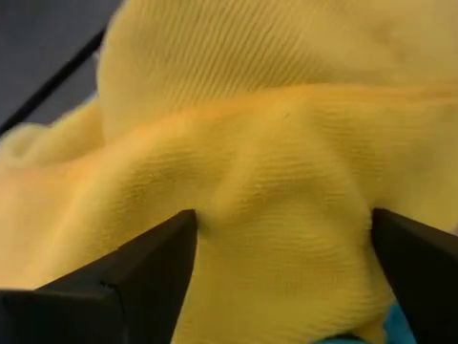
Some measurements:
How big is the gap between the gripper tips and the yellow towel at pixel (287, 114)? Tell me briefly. About 4.0 cm from the yellow towel at pixel (287, 114).
